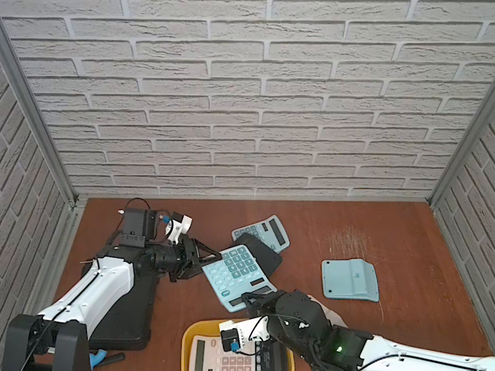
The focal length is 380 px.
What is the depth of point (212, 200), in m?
1.24
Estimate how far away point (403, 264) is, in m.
1.08
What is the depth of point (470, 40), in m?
0.89
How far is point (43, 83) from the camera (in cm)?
96.9
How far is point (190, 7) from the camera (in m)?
0.83
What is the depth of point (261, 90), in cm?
98.6
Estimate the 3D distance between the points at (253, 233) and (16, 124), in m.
0.68
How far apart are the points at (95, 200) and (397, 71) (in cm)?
95.1
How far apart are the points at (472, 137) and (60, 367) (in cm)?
113.6
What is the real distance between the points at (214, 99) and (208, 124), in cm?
8.0
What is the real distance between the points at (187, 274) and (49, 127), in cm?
63.1
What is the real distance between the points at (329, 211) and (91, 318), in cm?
86.9
